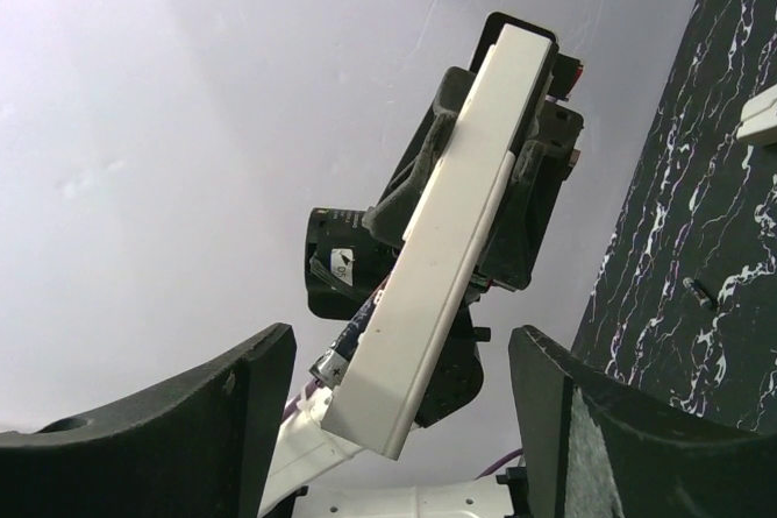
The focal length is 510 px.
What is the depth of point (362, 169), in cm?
67.8
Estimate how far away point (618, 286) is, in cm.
65.1
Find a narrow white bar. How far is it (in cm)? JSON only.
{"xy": [371, 412], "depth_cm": 13.2}
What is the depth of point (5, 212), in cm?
65.3
